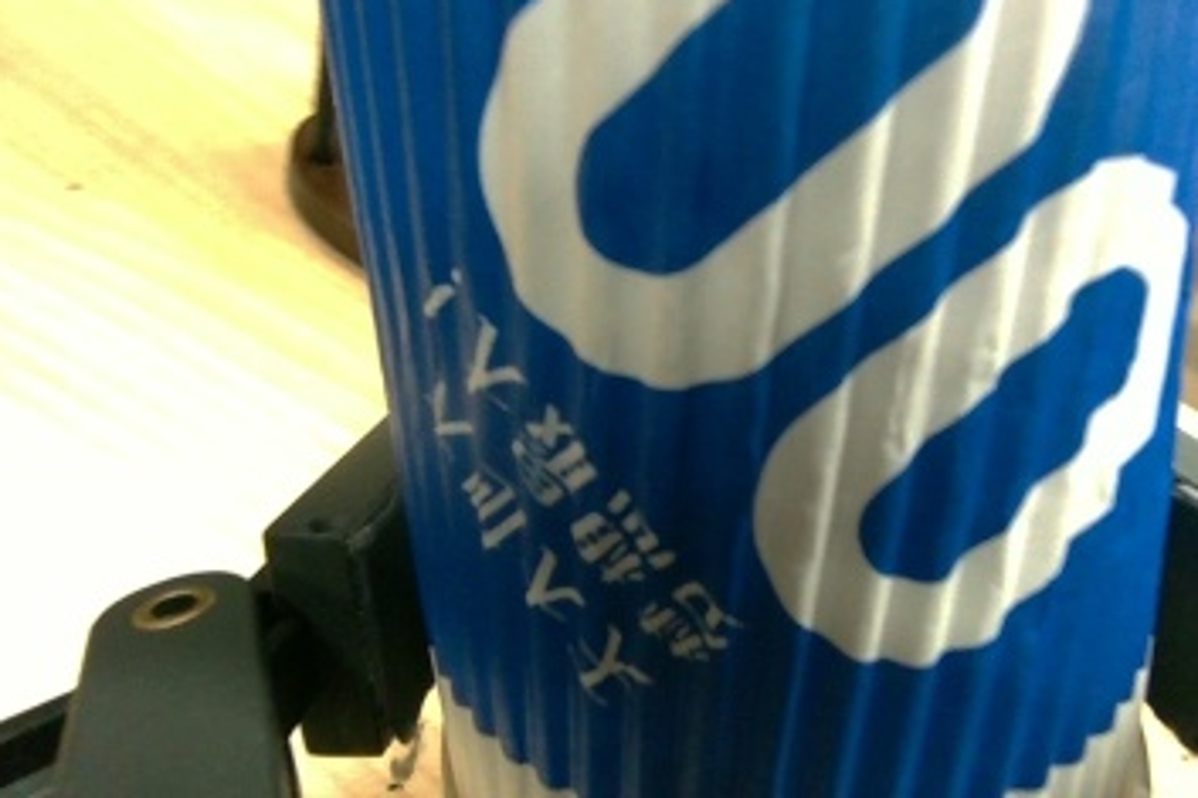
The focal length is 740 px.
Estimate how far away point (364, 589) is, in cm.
6.5
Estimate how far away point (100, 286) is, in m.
0.16
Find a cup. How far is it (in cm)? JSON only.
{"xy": [782, 375], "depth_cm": 4.5}
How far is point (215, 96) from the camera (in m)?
0.24
